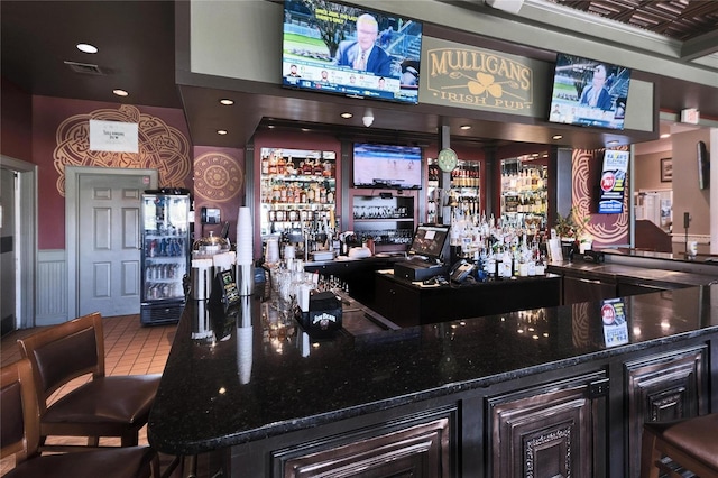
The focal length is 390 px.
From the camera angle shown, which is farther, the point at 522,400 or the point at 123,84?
the point at 123,84

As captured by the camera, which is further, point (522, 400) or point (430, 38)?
point (430, 38)

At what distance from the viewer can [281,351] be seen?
1402 millimetres

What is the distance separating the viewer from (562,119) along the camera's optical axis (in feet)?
12.9

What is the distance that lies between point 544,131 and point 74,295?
6.55 meters

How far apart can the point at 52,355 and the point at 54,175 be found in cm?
492

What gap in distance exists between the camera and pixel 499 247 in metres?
3.71

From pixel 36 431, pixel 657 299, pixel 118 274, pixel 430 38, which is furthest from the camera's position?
pixel 118 274

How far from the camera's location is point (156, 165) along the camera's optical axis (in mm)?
5812

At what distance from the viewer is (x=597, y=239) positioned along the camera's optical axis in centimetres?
630

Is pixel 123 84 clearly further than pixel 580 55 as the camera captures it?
Yes

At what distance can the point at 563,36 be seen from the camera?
12.4 ft

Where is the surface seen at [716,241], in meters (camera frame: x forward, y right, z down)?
(6.73, 6.22, 0.05)

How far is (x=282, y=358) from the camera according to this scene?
133 cm

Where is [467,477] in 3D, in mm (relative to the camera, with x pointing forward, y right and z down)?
(1235, 346, 761)

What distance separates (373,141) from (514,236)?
3.06 meters

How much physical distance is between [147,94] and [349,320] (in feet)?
15.6

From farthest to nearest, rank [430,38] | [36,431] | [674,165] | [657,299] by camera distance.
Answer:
1. [674,165]
2. [430,38]
3. [657,299]
4. [36,431]

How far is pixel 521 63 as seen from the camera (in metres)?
3.86

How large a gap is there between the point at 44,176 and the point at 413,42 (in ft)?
17.4

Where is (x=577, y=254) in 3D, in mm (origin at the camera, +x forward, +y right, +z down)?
(4844, 2732, 190)

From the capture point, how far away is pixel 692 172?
7375 millimetres

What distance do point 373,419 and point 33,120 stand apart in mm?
6388
